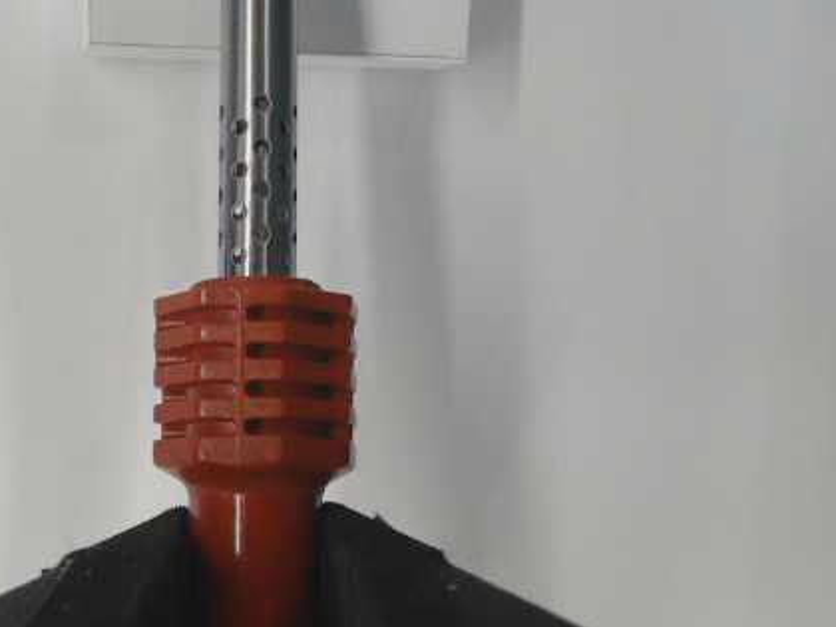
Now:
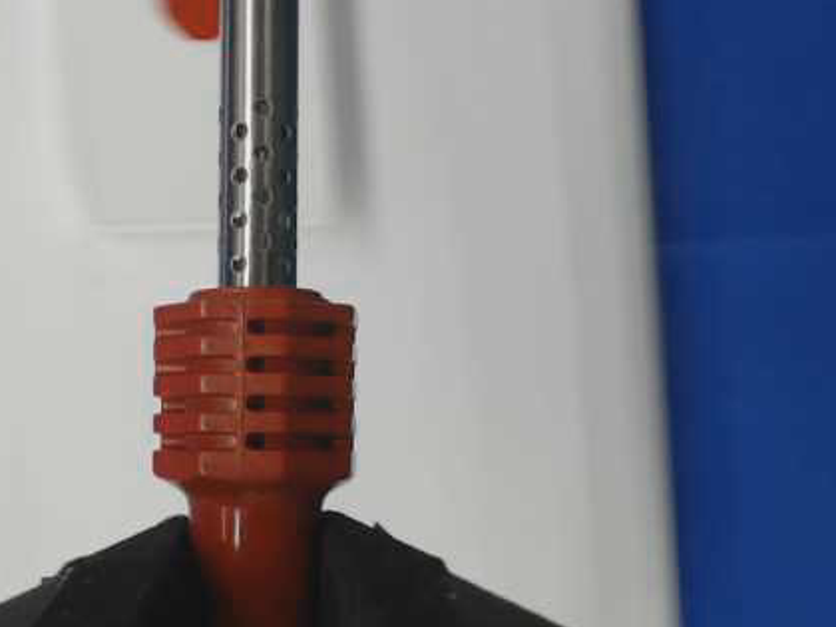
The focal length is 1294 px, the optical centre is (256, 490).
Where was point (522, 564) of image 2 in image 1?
[625, 586]
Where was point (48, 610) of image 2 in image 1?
on the gripper
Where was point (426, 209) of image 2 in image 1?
[538, 46]
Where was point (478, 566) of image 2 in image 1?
[562, 586]
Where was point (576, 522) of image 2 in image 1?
[709, 531]
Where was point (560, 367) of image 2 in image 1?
[713, 303]
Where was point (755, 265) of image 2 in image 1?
out of view
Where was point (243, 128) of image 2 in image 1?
moved
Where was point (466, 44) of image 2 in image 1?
out of view
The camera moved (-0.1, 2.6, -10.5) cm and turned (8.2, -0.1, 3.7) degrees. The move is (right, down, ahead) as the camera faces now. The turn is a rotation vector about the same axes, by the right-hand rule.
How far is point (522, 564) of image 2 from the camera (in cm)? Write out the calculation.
Match in image 1: (625, 586)
Lens distortion: small
Without the rotation = (625, 586) rotated by (-8.2, 0.1, -3.7) degrees = (646, 751)
Parallax in y = 751 - 564 = 187 px
Pixels from centre = 751 - 490 = 261 px
Depth = (focal length * move down - pixels from centre * move ahead) / parallax = (1294 * 2.6 - 261 * (-10.5)) / 187 = (3364.4 - (-2740.5)) / 187 = 6104.9 / 187 = 32.6 cm
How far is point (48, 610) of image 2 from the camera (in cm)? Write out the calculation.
Match in image 1: it moves with the camera, so can't triangulate
Estimated depth: about 10.7 cm
